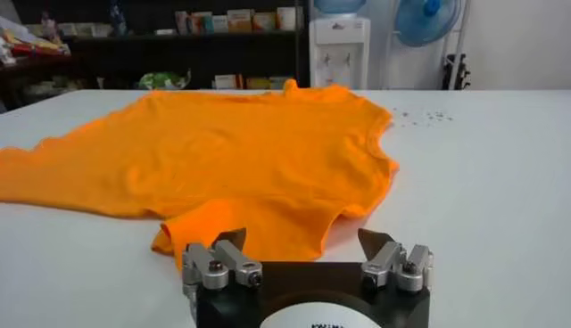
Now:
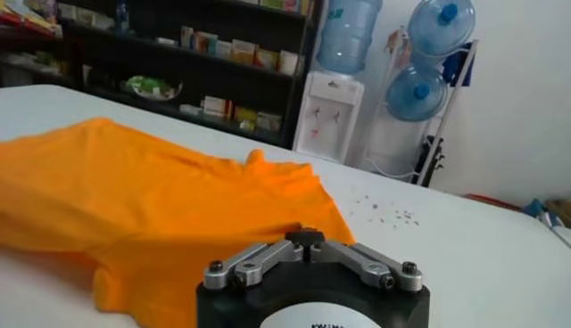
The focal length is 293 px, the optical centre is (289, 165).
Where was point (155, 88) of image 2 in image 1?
[167, 81]
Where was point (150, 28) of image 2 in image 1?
[146, 23]
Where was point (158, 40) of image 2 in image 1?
[156, 33]
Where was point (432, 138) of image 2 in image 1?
[452, 56]
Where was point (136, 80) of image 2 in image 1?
[148, 78]
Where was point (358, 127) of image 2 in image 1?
[372, 66]
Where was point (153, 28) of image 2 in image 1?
[148, 22]
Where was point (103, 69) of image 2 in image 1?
[114, 76]
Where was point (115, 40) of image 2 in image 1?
[117, 44]
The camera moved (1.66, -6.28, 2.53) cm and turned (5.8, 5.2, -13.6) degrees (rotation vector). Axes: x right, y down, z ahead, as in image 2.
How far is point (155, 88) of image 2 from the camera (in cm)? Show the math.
Same point in image 1: (167, 81)
Lens distortion: small
Corrected for the turn = (167, 81) rotated by (-5.8, -5.2, 13.6) degrees = (159, 80)
Disparity in y = 80 - 88 = -8 px, too small to triangulate
Depth by eye ~ 182.6 cm
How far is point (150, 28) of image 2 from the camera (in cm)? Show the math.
Same point in image 1: (146, 23)
Lens distortion: small
Corrected for the turn = (146, 23) rotated by (-5.8, -5.2, 13.6) degrees = (154, 21)
Disparity in y = 21 - 28 = -7 px, too small to triangulate
Depth by eye ~ 196.1 cm
